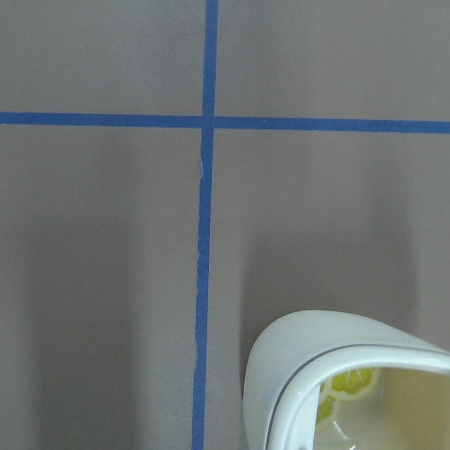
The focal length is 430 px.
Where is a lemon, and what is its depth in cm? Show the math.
Location: (352, 384)
Edges: (330, 390), (379, 379)
Apparent span = sqrt((379 - 330)^2 + (390 - 379)^2) = 50 px
Real span: about 4.0 cm
Distance from the camera = focal length * real span / apparent span = 430 * 4.0 / 50 = 34.4 cm
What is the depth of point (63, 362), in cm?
36.5
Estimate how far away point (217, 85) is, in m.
0.360
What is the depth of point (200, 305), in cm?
36.1
